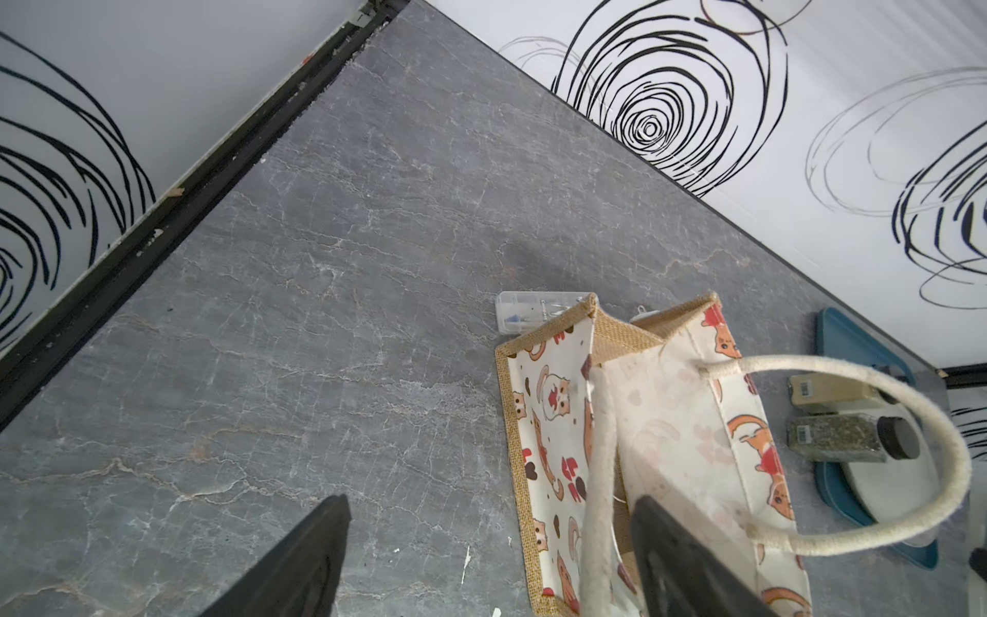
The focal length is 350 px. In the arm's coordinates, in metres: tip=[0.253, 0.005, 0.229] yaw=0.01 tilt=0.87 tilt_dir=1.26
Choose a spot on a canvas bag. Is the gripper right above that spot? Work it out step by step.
Canvas bag: at (676, 414)
Where the gripper would land: (398, 466)
Gap right in the picture ≈ 0.234 m
Gap up in the picture ≈ 0.039 m
Picture right, in the arm's axes = (cos(yaw), sin(yaw)) = (cos(0.01), sin(0.01)) = (1.000, 0.010)
Picture up, in the arm's axes = (-sin(yaw), cos(yaw)) = (-0.010, 1.000)
Move = gap right × picture right + gap up × picture up = 0.234 × (1.000, 0.010) + 0.039 × (-0.010, 1.000) = (0.234, 0.041) m
Goal = tip + move = (0.253, 0.005) + (0.234, 0.041) = (0.487, 0.046) m
Length of the move = √(0.234² + 0.041²) = 0.238 m
Lined up (within 0.02 m)? 0.238 ≥ 0.02, so no
